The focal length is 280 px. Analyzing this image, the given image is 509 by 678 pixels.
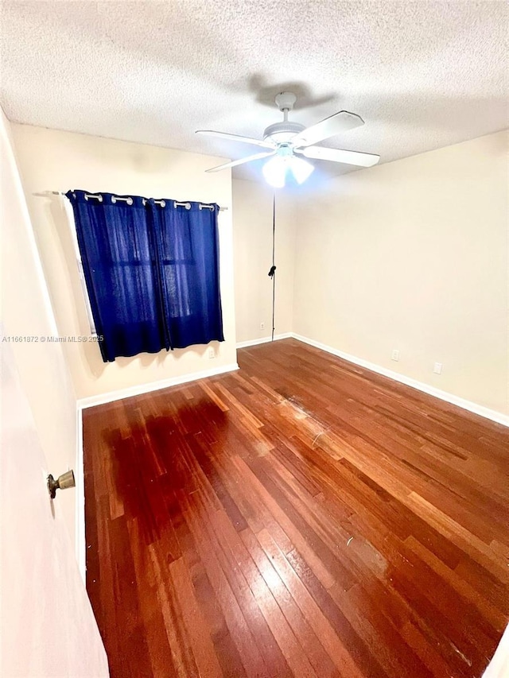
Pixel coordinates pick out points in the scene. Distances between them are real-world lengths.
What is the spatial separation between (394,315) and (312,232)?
1730mm

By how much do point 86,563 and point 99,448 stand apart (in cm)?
91

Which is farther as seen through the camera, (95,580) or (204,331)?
(204,331)

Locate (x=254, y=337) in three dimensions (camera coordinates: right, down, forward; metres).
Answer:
(0.01, -0.03, 4.48)

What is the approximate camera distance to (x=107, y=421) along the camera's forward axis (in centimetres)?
250

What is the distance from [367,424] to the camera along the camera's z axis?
96.7 inches

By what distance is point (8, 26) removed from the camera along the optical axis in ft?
3.73

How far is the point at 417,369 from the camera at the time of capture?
3.02 metres

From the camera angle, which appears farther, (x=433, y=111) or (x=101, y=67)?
(x=433, y=111)

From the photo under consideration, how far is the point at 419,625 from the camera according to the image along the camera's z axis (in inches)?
45.6

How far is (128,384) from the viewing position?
2883 millimetres

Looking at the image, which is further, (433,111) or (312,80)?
(433,111)

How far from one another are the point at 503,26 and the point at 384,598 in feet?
8.23

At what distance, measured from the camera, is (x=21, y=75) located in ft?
4.79

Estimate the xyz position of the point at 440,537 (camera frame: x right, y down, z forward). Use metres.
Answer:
(1.00, 1.08, 1.50)

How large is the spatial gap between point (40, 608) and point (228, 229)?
120 inches

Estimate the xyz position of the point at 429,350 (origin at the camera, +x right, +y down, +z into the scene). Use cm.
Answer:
(181, 12, 289)

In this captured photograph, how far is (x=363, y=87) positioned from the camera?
1.60 m

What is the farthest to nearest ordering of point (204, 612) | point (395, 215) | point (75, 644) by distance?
point (395, 215)
point (204, 612)
point (75, 644)

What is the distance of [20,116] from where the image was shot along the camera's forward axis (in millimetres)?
1913

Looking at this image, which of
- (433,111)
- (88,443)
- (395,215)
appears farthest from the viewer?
(395,215)

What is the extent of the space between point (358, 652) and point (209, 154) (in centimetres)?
357

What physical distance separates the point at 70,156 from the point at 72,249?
0.72m
